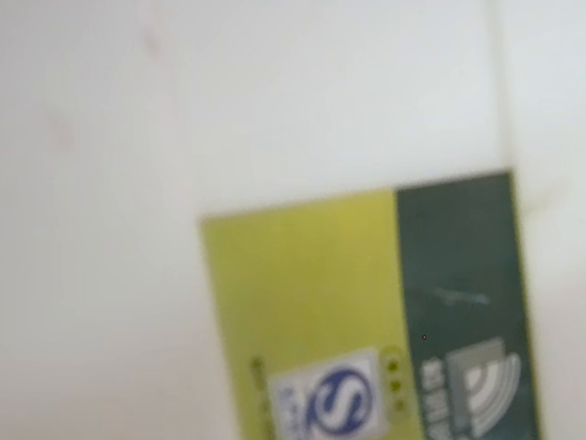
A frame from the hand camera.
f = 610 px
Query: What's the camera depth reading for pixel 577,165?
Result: The z-distance from the camera to pixel 577,165 is 2.4 inches.
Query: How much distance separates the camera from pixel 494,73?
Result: Pixel 494,73 appears at a camera distance of 2.3 inches.
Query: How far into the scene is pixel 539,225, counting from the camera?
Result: Measured from the camera, pixel 539,225 is 2.4 inches away.
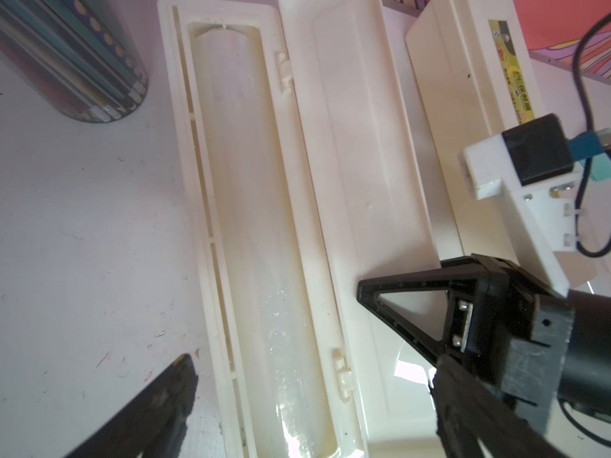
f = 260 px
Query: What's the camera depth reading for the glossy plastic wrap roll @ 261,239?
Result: The z-distance from the camera to the glossy plastic wrap roll @ 261,239 is 7.8 inches.
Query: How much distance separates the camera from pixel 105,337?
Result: Pixel 105,337 appears at a camera distance of 8.4 inches.
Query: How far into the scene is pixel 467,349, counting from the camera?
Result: Measured from the camera, pixel 467,349 is 5.2 inches away.
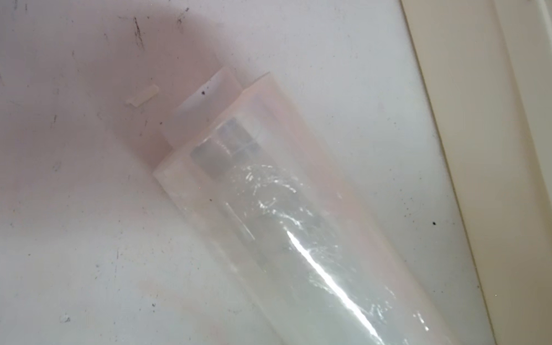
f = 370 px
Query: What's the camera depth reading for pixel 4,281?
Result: The z-distance from the camera to pixel 4,281 is 5.3 inches.
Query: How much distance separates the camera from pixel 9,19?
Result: Pixel 9,19 appears at a camera distance of 5.8 inches.
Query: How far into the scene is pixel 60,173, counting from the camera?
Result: Measured from the camera, pixel 60,173 is 6.0 inches away.
